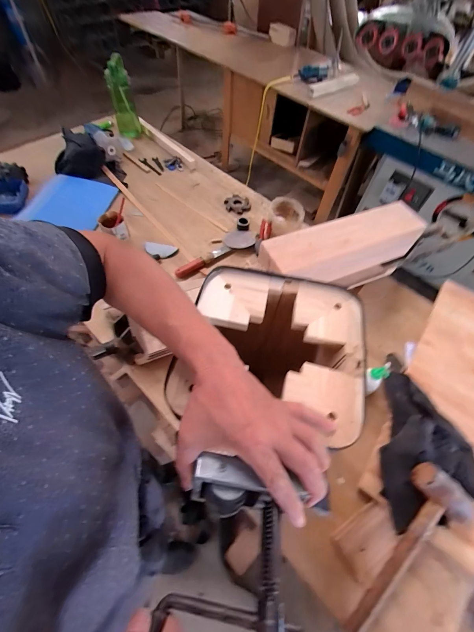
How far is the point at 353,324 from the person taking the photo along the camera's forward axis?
395 mm

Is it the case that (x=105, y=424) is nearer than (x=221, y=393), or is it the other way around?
(x=221, y=393)

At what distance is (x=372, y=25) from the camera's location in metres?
1.702

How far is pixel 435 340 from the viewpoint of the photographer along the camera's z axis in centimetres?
78.0

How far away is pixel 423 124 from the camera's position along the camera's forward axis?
57.16 inches

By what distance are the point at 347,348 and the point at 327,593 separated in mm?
507

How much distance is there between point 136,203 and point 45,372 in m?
0.907

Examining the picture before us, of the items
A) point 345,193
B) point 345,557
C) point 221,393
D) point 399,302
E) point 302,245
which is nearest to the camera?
point 221,393

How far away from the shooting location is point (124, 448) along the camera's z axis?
34.2 cm

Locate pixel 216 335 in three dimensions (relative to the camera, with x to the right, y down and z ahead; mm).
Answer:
(-24, 23, 325)

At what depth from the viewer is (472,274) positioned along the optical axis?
5.146 feet

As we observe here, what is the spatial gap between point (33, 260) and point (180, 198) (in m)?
0.877

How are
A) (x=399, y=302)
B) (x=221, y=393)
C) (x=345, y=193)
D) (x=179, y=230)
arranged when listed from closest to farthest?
(x=221, y=393)
(x=399, y=302)
(x=179, y=230)
(x=345, y=193)

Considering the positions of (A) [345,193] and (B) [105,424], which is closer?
(B) [105,424]

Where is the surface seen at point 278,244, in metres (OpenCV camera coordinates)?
(0.111, -0.187, 0.727)

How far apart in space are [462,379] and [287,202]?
0.711m

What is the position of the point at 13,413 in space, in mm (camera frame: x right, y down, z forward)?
(-178, 78, 219)

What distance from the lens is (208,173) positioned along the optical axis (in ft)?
3.729

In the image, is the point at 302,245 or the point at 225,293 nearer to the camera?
the point at 225,293

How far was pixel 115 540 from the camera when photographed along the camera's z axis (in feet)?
0.949

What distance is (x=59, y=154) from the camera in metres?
1.061

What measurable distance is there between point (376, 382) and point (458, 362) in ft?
0.885

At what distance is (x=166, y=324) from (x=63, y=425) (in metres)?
0.136
